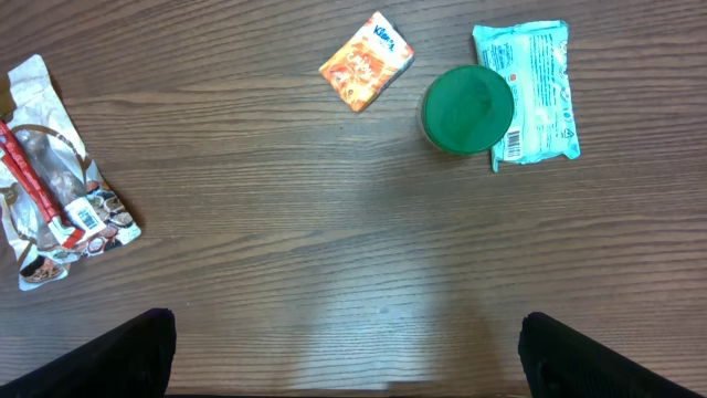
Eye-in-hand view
The snack bag at pixel <67, 220>, the pale blue packet at pixel <521, 50>: which is nearer to the fingertips?
1. the pale blue packet 2. the snack bag
1
Aligning with the small orange packet at pixel <371, 60>. Lateral correction? Vertical correction?
1. right 1.7 centimeters, then down 5.0 centimeters 2. right 1.7 centimeters, then up 5.0 centimeters
2
Give me the range from the camera to the small orange packet at pixel <371, 60>.
1. 15.1 centimeters 2. 32.0 centimeters 3. 7.2 centimeters
2
